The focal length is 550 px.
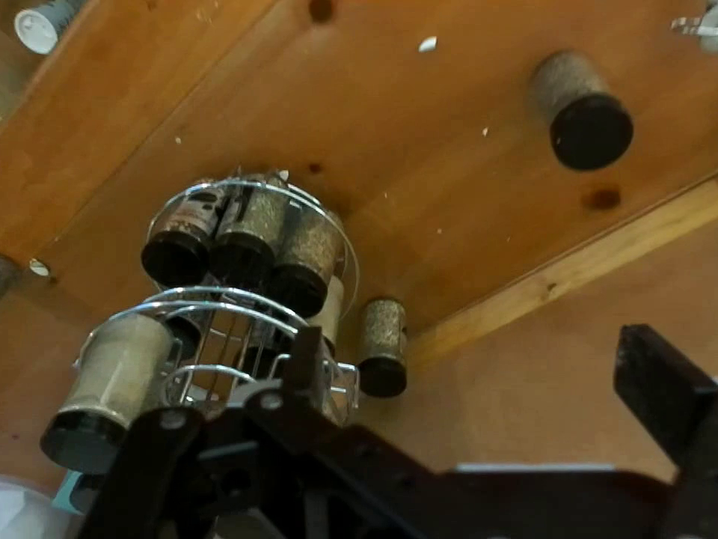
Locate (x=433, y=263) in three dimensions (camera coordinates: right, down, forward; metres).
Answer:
(0.068, -0.006, 0.501)

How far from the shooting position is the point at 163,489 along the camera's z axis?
9.0 centimetres

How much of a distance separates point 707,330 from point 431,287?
0.233m

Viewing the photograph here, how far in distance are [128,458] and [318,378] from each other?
4.9 centimetres

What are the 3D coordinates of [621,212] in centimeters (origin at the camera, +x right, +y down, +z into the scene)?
(21.6, -4.7, 44.7)

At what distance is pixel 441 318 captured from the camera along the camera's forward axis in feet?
1.796

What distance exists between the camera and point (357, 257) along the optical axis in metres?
0.504

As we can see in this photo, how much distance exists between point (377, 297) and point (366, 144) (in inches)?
6.57

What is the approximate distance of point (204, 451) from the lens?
0.107m

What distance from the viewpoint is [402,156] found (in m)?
0.433

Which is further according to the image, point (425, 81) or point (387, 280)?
point (387, 280)

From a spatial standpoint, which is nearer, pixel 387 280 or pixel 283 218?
pixel 283 218

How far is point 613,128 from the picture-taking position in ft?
1.021

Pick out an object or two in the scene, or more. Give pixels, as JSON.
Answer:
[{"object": "rack", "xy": [233, 295]}]

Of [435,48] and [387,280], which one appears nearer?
[435,48]

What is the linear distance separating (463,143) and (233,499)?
355 millimetres

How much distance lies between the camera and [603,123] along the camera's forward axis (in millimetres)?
310

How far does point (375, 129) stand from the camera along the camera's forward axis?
42.0 centimetres
